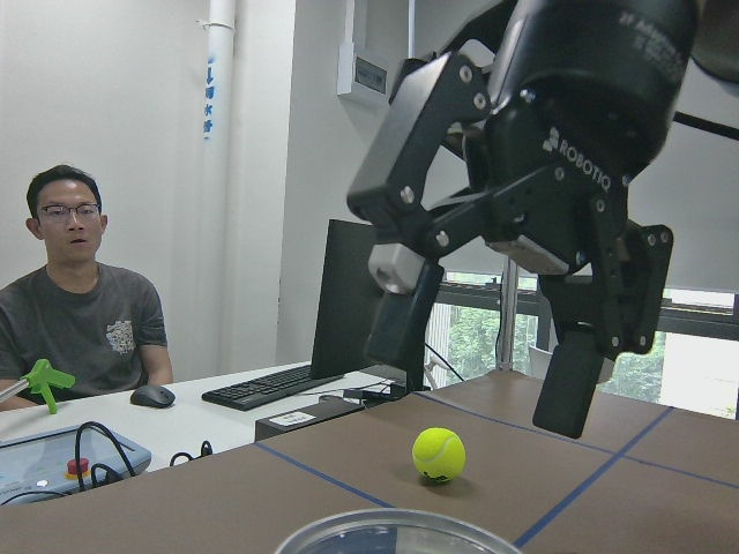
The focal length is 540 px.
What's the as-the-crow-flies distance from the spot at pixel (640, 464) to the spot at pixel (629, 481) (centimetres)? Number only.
8.0

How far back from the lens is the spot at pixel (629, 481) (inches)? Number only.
28.9

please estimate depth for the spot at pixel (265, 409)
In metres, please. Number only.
1.271

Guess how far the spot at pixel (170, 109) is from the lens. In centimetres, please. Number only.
265.9

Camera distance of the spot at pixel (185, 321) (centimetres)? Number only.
270.2

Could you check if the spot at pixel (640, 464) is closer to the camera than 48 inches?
yes

